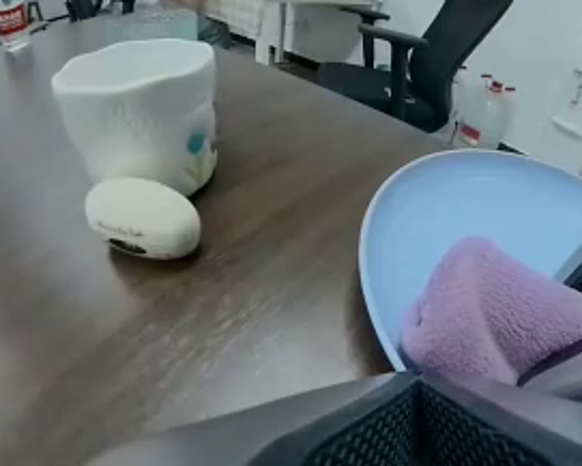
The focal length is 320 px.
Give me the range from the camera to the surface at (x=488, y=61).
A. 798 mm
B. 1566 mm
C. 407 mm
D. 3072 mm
B. 1566 mm
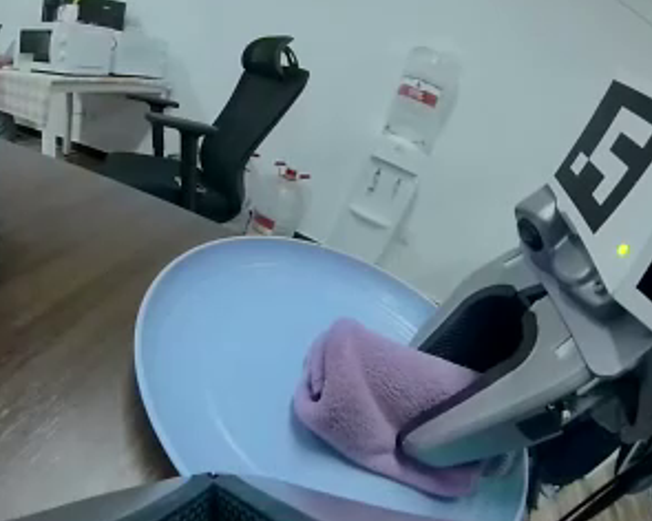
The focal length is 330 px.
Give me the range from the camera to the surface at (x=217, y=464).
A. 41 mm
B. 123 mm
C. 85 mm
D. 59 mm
B. 123 mm
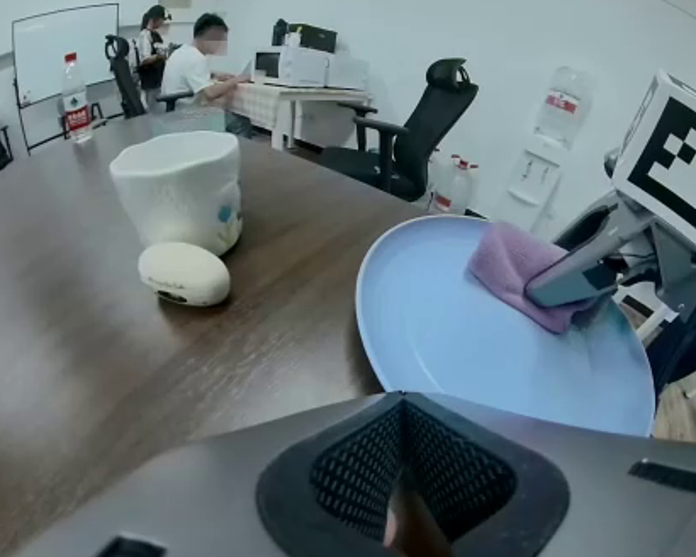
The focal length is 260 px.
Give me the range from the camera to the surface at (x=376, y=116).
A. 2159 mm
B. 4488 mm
A. 2159 mm
